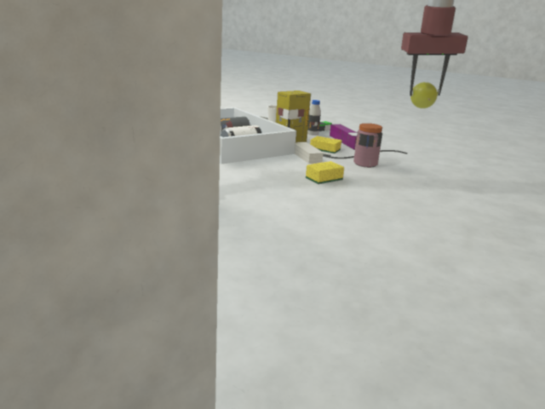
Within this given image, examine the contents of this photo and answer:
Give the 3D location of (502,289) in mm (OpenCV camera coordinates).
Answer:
(389, 143, 777)

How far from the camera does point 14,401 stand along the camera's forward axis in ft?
1.005

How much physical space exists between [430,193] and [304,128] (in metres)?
0.526

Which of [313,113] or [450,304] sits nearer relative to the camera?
[450,304]

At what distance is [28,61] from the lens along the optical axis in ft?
0.805

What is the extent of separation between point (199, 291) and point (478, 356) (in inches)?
16.91

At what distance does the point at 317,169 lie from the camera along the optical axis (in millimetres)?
1197

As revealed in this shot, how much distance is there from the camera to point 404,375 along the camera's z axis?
0.574m

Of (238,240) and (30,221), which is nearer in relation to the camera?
(30,221)

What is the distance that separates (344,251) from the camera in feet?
2.843

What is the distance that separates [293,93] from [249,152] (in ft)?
0.943

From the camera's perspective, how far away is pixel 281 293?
725 mm

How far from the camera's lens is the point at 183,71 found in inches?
11.99

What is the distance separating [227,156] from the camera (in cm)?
131.5

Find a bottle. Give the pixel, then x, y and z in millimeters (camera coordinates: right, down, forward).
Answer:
(314, 118), at (153, -311, 1669)

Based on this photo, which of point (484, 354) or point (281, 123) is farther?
point (281, 123)

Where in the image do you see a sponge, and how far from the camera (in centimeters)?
(324, 172), 120.0 centimeters

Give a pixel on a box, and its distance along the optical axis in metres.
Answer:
(294,112), 1.502 metres

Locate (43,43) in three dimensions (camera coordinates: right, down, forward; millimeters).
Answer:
(-123, -86, 247)

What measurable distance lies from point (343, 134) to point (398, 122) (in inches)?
20.55
